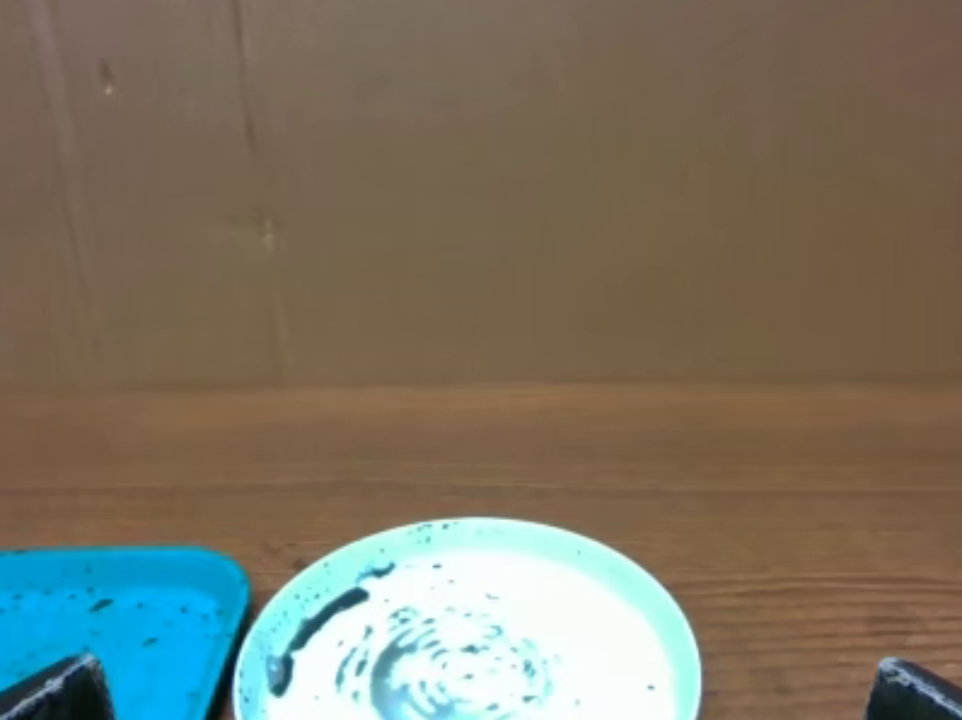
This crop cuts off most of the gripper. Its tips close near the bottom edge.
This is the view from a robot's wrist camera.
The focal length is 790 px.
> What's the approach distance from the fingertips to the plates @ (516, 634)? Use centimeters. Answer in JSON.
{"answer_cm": 20.2}
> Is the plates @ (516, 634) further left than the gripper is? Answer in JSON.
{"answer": false}
